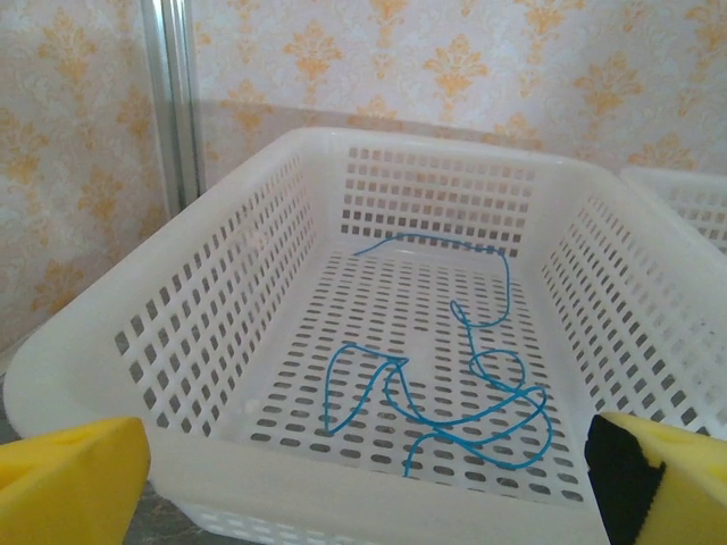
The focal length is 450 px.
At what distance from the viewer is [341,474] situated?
0.372 ft

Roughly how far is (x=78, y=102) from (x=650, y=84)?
506mm

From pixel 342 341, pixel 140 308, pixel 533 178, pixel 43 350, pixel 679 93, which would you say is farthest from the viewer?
pixel 679 93

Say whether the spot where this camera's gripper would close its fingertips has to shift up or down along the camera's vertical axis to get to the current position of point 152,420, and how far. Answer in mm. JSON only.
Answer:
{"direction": "down", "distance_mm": 24}

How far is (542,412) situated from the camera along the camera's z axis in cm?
25.9

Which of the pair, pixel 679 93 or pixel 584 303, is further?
pixel 679 93

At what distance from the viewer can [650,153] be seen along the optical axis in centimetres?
43.3

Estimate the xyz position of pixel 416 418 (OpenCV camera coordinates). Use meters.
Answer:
(0.032, 0.081, 0.248)

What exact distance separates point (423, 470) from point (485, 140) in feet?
1.14

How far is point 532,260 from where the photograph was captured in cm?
38.7

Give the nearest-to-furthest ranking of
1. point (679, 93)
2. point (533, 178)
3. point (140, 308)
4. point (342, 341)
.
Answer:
point (140, 308) → point (342, 341) → point (533, 178) → point (679, 93)

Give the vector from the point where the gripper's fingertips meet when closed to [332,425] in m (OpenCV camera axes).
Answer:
(-0.015, 0.047, 0.146)

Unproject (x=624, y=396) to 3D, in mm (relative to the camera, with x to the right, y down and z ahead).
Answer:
(142, 66, 236)

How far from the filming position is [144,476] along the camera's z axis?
9.6 centimetres

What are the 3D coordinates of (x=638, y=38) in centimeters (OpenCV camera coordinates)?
(24.8, -20.8, 39.1)

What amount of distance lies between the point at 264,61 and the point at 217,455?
44.4 centimetres

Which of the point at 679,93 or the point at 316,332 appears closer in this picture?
the point at 316,332

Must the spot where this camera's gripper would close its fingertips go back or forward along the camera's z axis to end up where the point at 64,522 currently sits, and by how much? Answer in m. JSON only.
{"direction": "back", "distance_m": 0.023}

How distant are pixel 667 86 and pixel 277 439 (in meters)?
0.45

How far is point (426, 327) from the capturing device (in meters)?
0.32

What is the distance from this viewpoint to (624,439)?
80 mm

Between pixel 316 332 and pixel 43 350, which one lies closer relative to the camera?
pixel 43 350

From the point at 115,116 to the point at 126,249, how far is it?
0.436 feet

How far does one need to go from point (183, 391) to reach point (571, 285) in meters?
0.27

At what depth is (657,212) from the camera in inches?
11.08

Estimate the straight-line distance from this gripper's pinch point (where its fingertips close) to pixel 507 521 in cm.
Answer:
4.4

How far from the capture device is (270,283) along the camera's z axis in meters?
0.30
